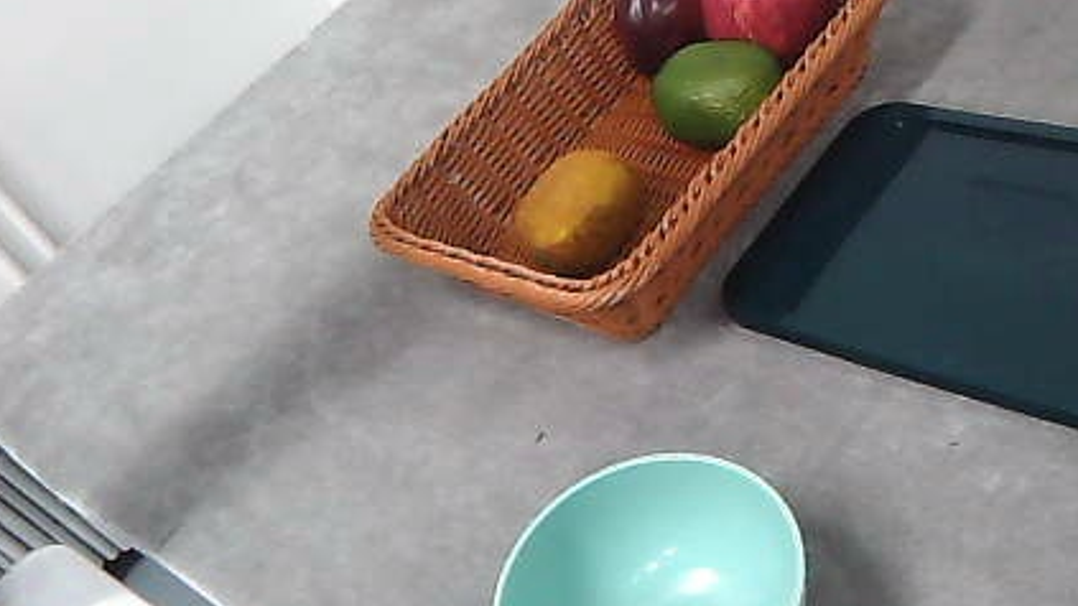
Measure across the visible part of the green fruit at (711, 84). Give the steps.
Actual size ≈ 6.3 cm
Edges: (668, 133), (750, 42)
Apparent size = √((750 - 668)² + (133 - 42)²) = 122 px
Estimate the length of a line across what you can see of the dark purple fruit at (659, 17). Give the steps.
Actual size ≈ 5.3 cm
Edges: (615, 17), (702, 17)
Apparent size = 702 - 615 = 87 px
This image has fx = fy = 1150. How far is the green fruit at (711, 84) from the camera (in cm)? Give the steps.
Distance = focal length · actual size / apparent size = 1150 · 6.3 / 122 = 59.4 cm
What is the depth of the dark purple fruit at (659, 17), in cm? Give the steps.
Distance = focal length · actual size / apparent size = 1150 · 5.3 / 87 = 70.1 cm
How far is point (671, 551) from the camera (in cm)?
46.9
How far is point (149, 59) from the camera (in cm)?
148.4
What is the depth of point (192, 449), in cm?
64.8
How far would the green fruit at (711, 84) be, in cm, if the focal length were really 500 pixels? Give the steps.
Distance = focal length · actual size / apparent size = 500 · 6.3 / 122 = 25.8 cm
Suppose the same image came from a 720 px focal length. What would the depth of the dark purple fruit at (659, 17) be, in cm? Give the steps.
Distance = focal length · actual size / apparent size = 720 · 5.3 / 87 = 43.9 cm
